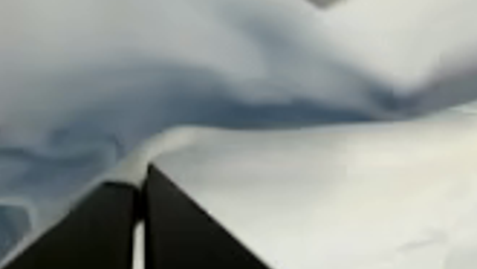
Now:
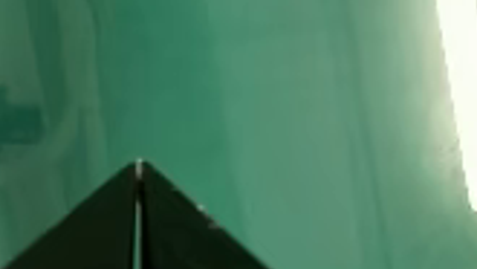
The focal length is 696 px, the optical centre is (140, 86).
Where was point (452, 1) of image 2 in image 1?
out of view
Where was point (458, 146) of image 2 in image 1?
out of view
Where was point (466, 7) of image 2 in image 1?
out of view
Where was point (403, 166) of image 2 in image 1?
out of view
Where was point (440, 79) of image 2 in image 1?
out of view
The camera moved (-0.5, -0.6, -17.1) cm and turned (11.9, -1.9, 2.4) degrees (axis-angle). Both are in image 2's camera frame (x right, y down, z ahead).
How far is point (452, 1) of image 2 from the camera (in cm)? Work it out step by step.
Match in image 1: out of view, so can't triangulate
Depth: about 45.9 cm
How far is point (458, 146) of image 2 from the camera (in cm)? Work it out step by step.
Match in image 1: out of view, so can't triangulate
Depth: about 46.1 cm
